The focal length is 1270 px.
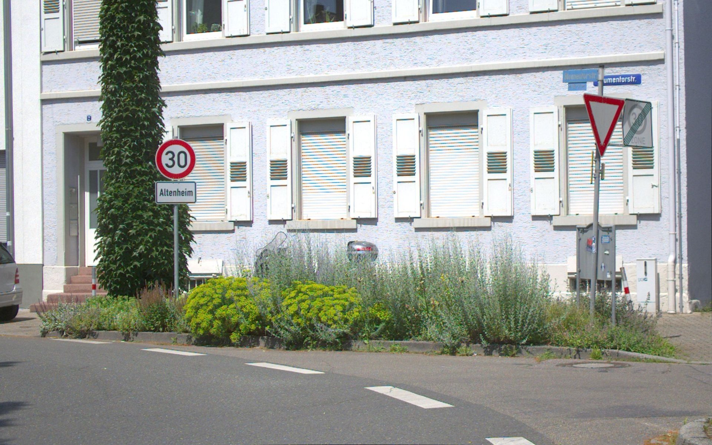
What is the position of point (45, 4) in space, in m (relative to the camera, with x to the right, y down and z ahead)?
(-6.36, -4.38, 26.22)

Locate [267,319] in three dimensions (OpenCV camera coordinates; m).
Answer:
(-1.13, 1.31, 16.55)

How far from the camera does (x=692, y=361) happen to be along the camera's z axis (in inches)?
568

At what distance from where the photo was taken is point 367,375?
12639mm

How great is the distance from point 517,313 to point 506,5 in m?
9.03

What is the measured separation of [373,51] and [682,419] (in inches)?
591

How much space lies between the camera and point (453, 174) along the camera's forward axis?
2296 centimetres

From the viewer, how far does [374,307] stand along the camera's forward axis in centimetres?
1588

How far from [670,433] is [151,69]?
41.6 feet

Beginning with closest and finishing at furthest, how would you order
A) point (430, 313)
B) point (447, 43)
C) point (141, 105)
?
point (430, 313) → point (141, 105) → point (447, 43)

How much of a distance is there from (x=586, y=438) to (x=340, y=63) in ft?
52.3

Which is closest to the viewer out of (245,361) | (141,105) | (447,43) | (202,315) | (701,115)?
(245,361)

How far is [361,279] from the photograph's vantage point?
17034 mm

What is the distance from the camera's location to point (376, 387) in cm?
1152

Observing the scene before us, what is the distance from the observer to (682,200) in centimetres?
2115

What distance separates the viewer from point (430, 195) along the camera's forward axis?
22.9 meters

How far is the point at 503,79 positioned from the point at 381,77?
2.32 metres

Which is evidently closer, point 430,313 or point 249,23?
point 430,313

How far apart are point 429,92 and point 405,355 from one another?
867 cm

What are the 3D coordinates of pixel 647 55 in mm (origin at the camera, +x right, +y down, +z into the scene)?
(4956, -2719, 21437)

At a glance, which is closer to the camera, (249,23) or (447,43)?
(447,43)

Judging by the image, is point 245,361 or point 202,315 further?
point 202,315

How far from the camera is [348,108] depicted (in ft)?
77.5
